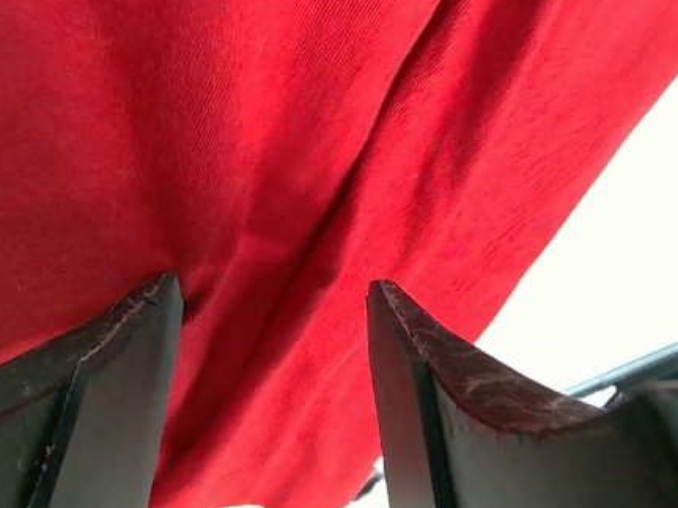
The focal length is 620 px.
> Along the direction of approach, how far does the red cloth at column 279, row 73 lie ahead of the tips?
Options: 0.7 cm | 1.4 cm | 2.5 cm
2.5 cm
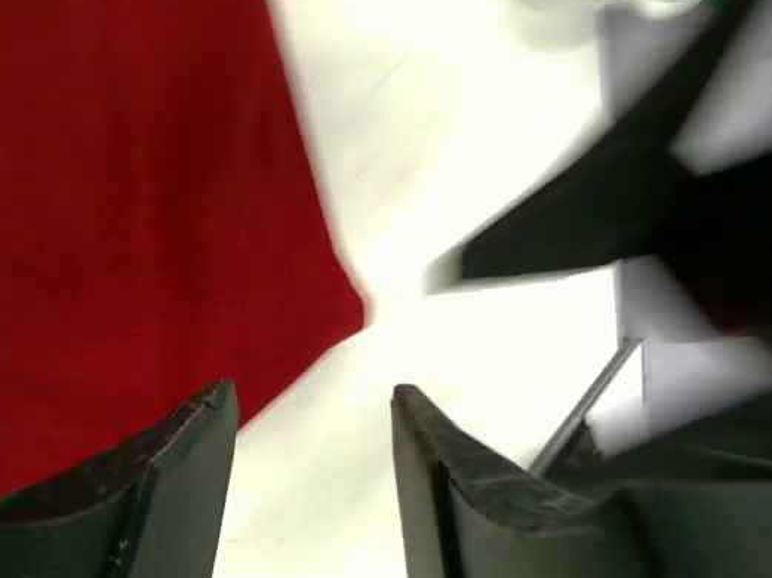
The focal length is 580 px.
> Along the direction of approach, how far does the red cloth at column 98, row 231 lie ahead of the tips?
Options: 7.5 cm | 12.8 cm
7.5 cm
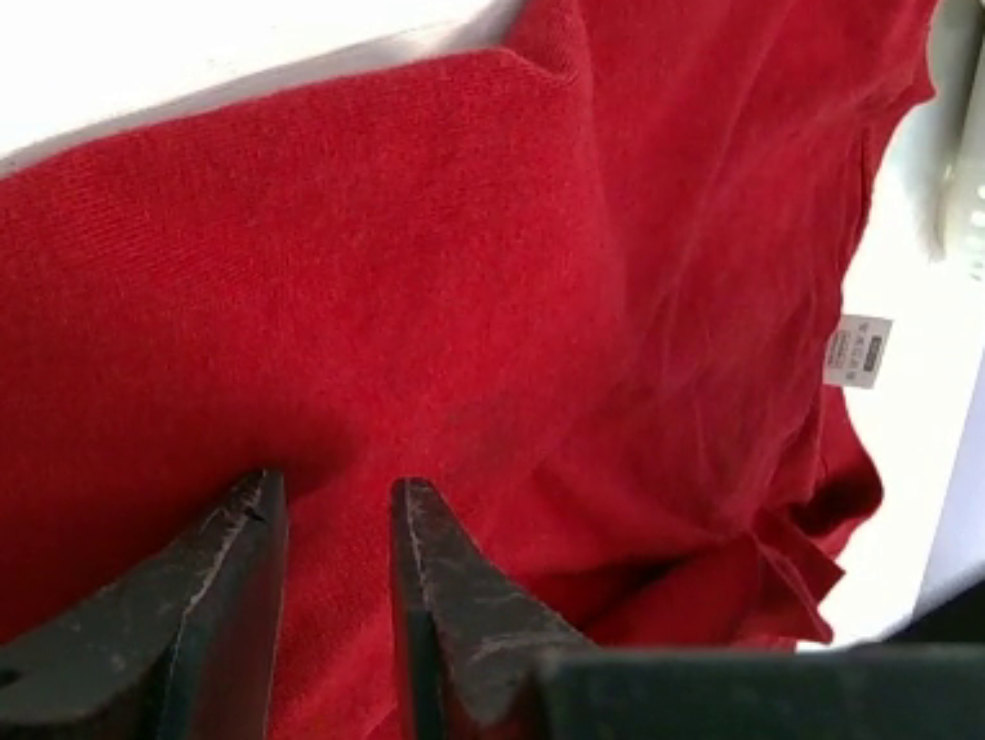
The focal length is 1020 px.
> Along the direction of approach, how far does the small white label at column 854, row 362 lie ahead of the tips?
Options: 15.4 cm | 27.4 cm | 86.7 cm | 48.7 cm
15.4 cm
